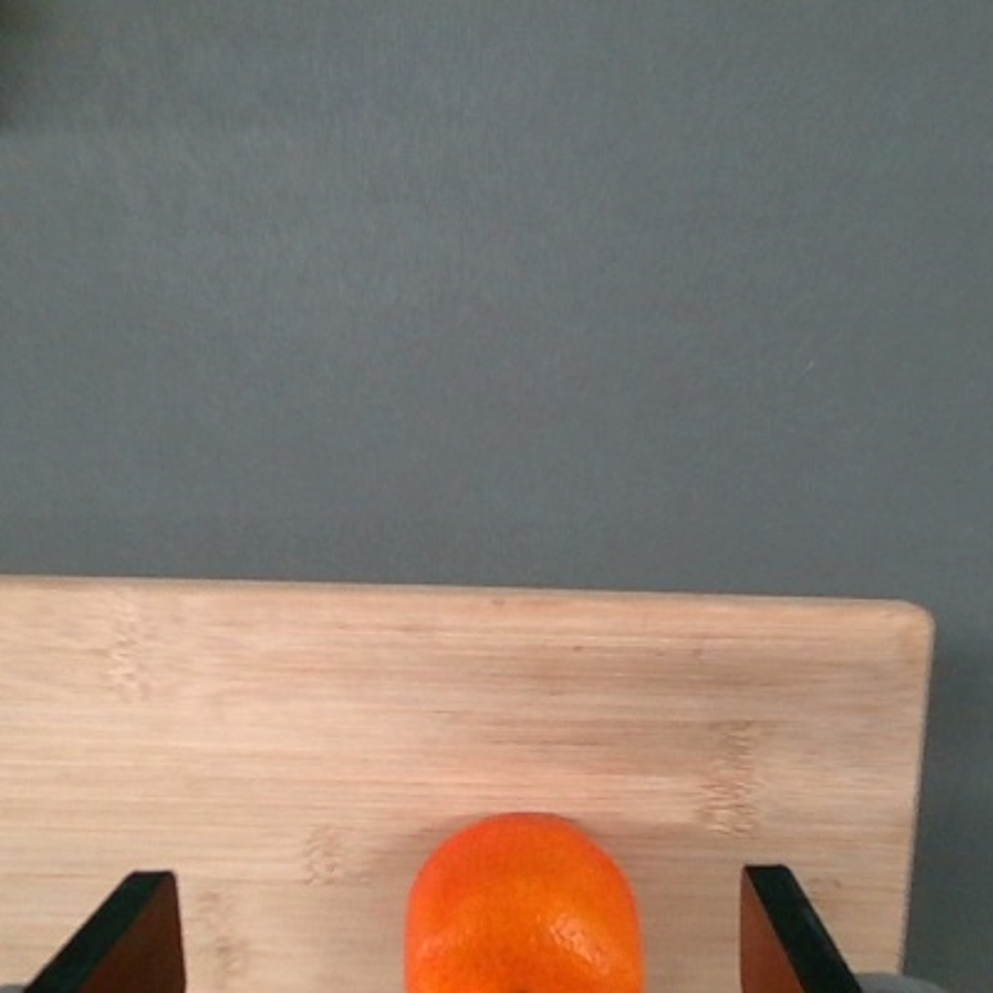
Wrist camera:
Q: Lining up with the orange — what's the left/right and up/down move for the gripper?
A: Right 0.010 m, then down 0.043 m.
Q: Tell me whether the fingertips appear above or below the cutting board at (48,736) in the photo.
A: Below.
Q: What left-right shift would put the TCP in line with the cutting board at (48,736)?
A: Left 0.136 m.
